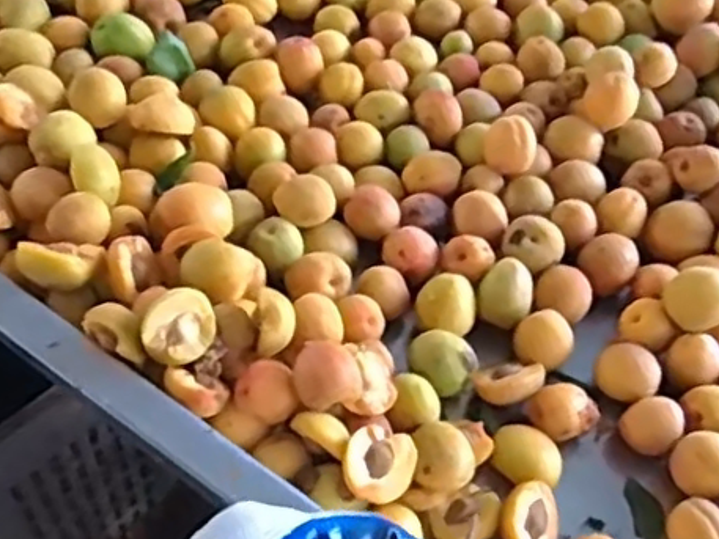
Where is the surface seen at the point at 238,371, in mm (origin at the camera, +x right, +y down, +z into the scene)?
(-68, 58, 495)

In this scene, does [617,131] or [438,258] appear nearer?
[438,258]

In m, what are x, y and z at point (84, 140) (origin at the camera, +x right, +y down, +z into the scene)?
(-0.174, -0.081, 0.568)

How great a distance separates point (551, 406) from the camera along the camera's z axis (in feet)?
1.707

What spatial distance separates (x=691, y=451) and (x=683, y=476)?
0.015 meters

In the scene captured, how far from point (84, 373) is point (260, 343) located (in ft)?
0.315

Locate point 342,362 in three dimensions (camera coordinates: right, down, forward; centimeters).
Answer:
(-0.9, 5.0, 47.8)

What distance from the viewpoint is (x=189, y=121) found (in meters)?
0.610

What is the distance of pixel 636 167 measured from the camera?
2.104ft

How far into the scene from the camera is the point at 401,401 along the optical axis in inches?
19.60

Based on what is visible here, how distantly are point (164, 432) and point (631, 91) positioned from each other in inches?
16.26

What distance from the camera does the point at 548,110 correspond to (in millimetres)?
680

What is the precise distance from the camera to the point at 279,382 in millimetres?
487

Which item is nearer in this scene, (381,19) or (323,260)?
(323,260)

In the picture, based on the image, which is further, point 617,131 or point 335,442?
point 617,131

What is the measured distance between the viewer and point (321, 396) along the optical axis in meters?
0.474

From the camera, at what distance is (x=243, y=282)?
0.521 m

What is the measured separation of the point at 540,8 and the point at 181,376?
45.5cm

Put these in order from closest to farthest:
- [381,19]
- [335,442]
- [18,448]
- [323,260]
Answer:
[335,442], [323,260], [18,448], [381,19]

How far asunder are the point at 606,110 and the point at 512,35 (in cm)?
13.4

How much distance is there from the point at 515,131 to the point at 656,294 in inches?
5.73

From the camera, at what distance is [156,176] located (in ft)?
1.983

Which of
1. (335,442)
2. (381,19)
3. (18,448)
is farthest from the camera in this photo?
(381,19)
